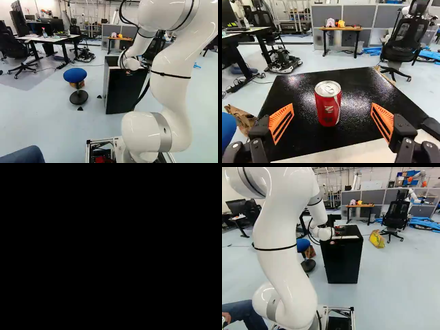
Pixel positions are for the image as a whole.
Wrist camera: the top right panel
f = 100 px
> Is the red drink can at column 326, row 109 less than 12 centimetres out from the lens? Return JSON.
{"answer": false}
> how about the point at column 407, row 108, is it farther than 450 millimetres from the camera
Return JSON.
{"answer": false}
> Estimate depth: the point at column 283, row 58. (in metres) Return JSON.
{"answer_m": 2.026}
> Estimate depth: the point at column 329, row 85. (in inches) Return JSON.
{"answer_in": 8.4}
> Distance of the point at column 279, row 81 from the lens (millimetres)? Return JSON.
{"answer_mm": 404}
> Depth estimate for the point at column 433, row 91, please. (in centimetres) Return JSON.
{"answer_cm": 157.4}
